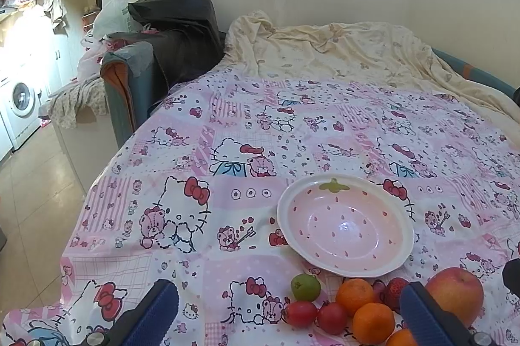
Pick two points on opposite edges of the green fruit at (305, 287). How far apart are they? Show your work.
Physical size ~ 3.3 cm
Edges: (291, 287), (321, 287)
Size in the image = 321 - 291 = 30 px
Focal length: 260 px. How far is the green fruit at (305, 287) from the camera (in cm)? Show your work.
Depth = focal length * physical size / size in the image = 260 * 3.3 / 30 = 28.6 cm
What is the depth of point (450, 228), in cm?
37.9
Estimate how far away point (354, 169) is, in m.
0.462
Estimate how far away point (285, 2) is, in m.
1.254
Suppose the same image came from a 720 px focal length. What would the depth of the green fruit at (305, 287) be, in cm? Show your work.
Depth = focal length * physical size / size in the image = 720 * 3.3 / 30 = 79.2 cm
